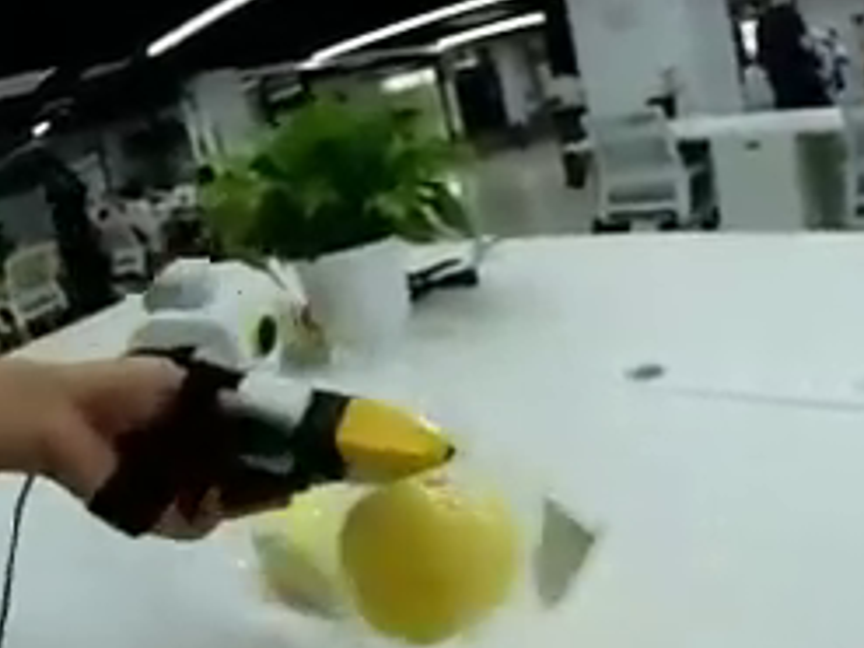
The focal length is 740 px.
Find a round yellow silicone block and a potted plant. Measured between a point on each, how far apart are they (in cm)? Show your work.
Round yellow silicone block: at (435, 544), depth ≈ 31.1 cm
Potted plant: at (348, 180), depth ≈ 88.2 cm
Gap across the image ≈ 35.7 cm
Depth gap = 88.2 - 31.1 = 57.1 cm
Distance = √(gap across the image² + depth gap²) = √(35.7² + 57.1²) = 67.3 cm
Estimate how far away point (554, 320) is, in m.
0.905
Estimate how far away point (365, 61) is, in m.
5.065
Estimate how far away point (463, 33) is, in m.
5.120
